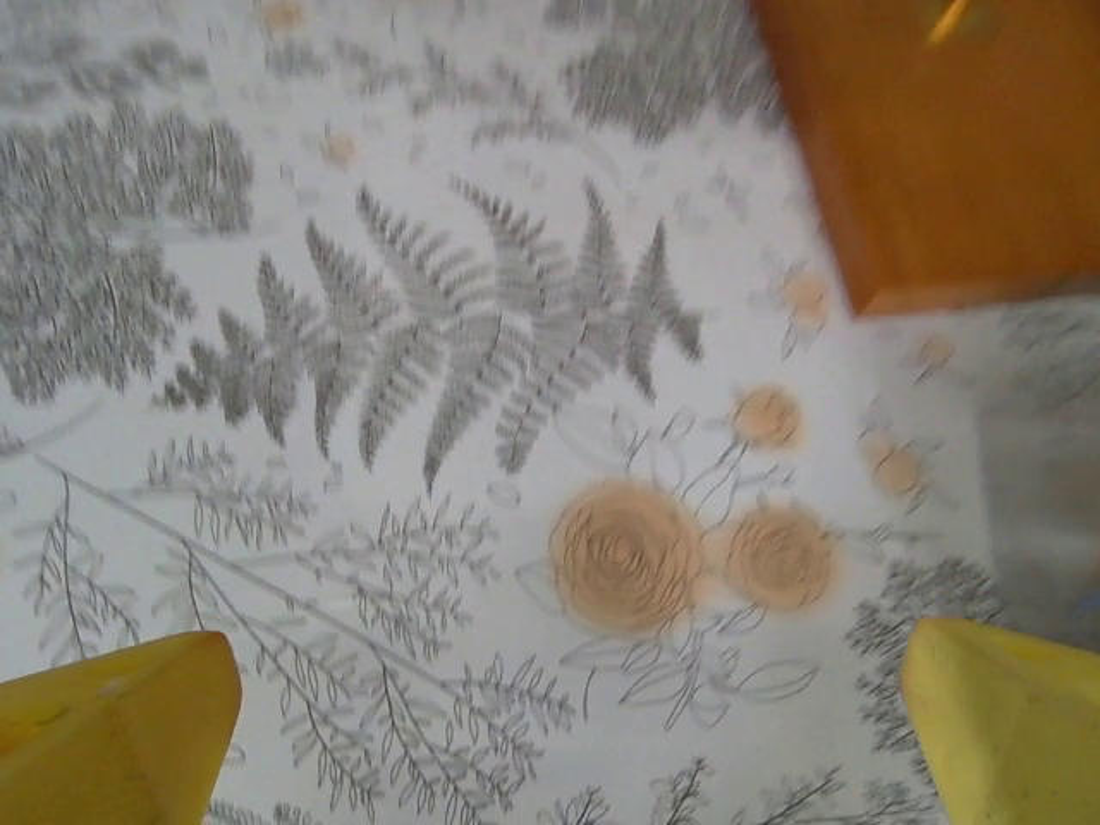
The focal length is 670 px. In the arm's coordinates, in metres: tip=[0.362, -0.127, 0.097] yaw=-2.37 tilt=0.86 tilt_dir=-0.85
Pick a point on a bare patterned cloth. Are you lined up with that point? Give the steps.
Bare patterned cloth: pixel (559, 662)
Spot straight below the gripper: (548, 677)
Error right in the image ≈ 0.003 m
Error up in the image ≈ 0.003 m
Image right, in the arm's axes = (cos(yaw), sin(yaw)) = (cos(-2.37), sin(-2.37)) = (-0.717, -0.697)
Image up, in the arm's axes = (-sin(yaw), cos(yaw)) = (0.697, -0.717)
Move = error right × image right + error up × image up = 0.003 × (-0.717, -0.697) + 0.003 × (0.697, -0.717) = (0.000, -0.004) m
Goal = tip + move = (0.362, -0.127) + (0.000, -0.004) = (0.362, -0.131) m
Distance to move = √(0.000² + (-0.004)²) = 0.004 m
Lined up (within 0.02 m)? 0.004 < 0.02, so yes
